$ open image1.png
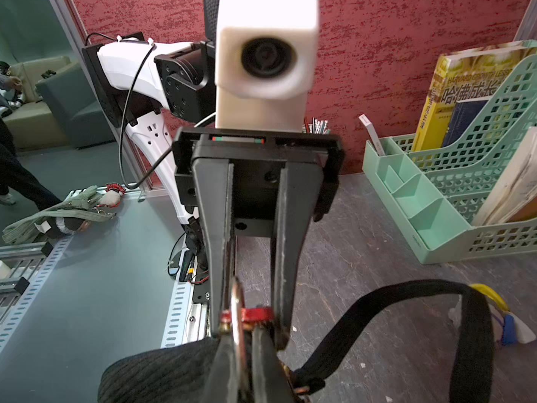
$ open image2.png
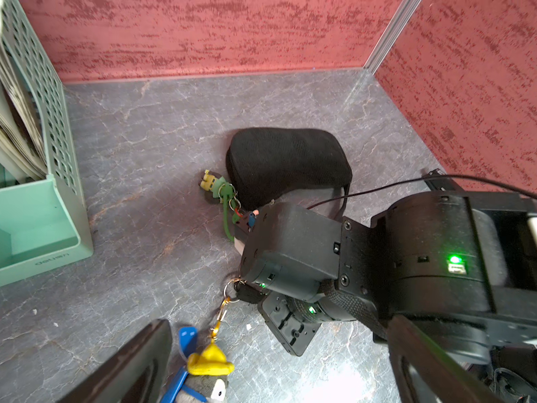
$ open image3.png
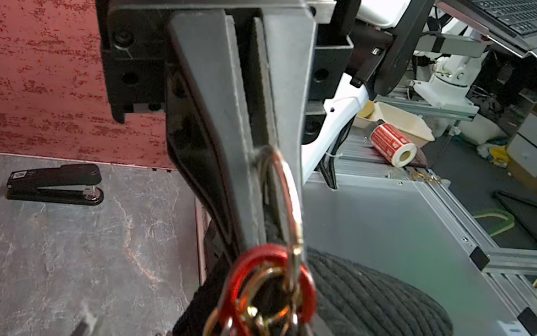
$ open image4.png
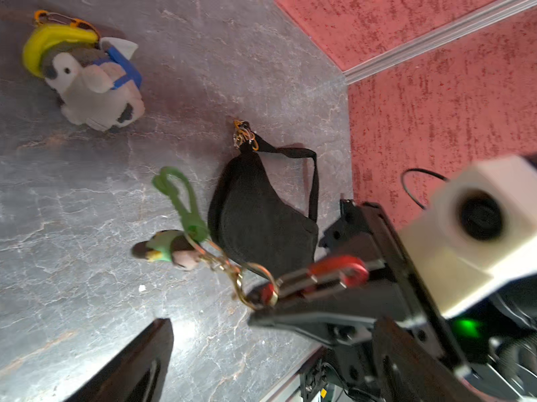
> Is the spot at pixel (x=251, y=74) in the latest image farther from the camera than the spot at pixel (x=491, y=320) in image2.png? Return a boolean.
True
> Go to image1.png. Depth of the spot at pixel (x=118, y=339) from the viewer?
18.4 inches.
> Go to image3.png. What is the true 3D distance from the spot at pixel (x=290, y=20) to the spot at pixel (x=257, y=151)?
1.8 inches.
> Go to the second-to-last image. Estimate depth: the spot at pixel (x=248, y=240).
4.1 inches.
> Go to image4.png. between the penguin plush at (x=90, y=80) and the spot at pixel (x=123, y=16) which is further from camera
The spot at pixel (x=123, y=16).
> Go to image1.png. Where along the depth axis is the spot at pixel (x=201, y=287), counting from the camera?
21.1 inches.
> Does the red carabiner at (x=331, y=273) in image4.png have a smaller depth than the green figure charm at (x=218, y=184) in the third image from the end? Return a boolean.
True
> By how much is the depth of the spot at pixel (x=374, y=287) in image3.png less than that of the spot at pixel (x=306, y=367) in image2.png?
7.6 inches.
